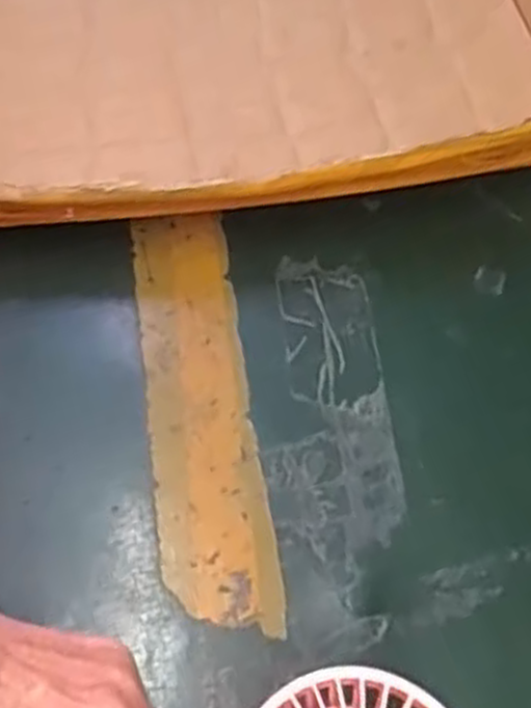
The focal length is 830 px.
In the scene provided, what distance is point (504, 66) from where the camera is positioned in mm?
488

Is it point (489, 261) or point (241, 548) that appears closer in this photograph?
point (241, 548)

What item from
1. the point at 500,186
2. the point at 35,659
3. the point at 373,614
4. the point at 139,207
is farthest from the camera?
the point at 500,186

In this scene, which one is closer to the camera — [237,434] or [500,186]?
[237,434]

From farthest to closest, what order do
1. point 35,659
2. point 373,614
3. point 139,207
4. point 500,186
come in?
point 500,186 > point 139,207 > point 373,614 > point 35,659

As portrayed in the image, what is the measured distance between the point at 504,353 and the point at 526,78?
175 mm

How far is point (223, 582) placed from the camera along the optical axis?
1.205 ft

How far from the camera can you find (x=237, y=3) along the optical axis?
0.496 m

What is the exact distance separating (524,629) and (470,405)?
0.098 metres

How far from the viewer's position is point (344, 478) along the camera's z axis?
0.390m

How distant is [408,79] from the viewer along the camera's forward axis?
1.593ft

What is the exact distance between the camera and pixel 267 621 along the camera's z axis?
0.362 metres

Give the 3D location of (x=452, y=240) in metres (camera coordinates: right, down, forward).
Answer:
(0.099, -0.061, 0.444)

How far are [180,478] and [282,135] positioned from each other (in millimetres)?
200

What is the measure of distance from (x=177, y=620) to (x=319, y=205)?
21.5cm

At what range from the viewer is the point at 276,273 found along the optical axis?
1.405 feet

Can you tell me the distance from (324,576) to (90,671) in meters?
0.131

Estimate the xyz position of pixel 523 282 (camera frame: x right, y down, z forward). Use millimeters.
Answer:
(132, -38, 438)

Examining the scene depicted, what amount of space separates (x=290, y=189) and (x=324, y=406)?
10.5 cm

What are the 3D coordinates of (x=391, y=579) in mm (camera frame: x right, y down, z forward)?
(52, 93, 374)

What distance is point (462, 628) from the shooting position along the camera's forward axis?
369 millimetres

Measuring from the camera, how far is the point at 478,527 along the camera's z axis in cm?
38.8
